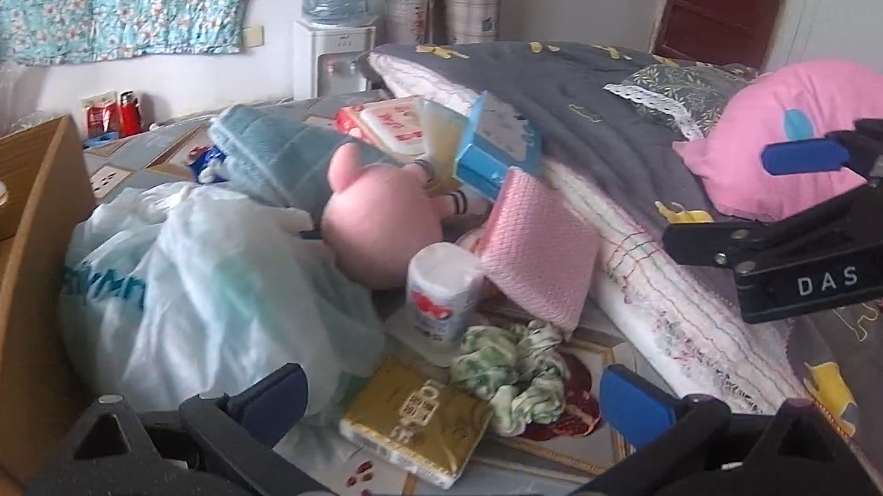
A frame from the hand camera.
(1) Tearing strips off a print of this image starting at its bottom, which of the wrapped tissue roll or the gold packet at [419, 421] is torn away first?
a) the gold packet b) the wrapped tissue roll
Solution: a
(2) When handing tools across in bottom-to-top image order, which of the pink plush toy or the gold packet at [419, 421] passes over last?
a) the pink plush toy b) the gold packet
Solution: a
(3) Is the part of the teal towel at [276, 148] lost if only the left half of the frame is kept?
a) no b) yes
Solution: a
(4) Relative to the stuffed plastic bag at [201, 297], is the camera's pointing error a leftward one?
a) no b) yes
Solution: a
